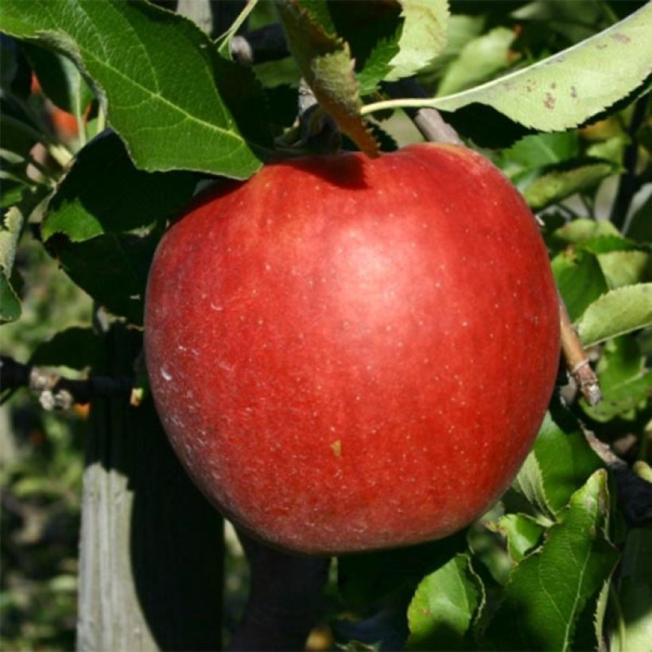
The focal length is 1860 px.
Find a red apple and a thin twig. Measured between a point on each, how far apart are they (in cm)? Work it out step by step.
Red apple: at (355, 344), depth ≈ 34.4 cm
Thin twig: at (424, 114), depth ≈ 39.3 cm
Offset across the image ≈ 5.0 cm
Depth offset = 39.3 − 34.4 = 4.9 cm
Total distance = √(offset across the image² + depth offset²) = √(5.0² + 4.9²) = 7.0 cm
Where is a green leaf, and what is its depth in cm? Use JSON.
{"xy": [114, 193], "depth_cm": 37.8}
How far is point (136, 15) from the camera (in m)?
0.35
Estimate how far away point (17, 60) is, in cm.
47.7
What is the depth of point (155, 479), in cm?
48.5
